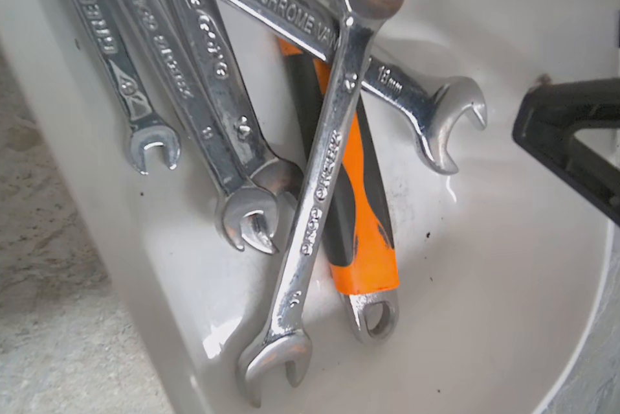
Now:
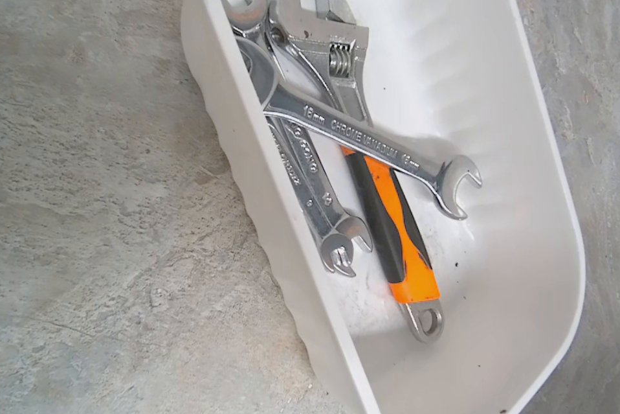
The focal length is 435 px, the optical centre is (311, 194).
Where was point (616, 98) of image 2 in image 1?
out of view
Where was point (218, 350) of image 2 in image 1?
[109, 397]
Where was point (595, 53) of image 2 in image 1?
out of view
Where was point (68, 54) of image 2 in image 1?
out of view
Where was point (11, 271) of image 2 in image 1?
out of view
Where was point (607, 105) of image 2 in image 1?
out of view
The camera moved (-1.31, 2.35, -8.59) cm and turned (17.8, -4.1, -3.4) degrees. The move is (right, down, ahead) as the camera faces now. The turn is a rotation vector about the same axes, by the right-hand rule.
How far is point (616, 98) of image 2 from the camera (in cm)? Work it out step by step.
Match in image 1: out of view, so can't triangulate
Depth: about 38.9 cm
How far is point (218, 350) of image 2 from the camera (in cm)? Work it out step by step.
Match in image 1: (109, 397)
Lens distortion: small, but non-square pixels can throw off triangulation
Depth: about 19.4 cm
